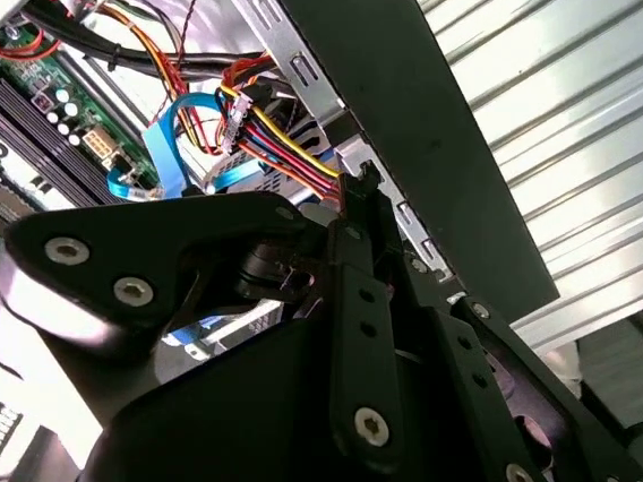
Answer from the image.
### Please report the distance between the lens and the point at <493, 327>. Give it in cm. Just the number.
11.6

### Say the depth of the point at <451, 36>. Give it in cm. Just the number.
30.7

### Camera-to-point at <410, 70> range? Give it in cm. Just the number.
14.9

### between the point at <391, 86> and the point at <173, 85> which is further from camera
point at <173, 85>

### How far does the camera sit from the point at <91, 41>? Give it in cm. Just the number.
23.6

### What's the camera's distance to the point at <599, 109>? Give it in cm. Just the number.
34.0

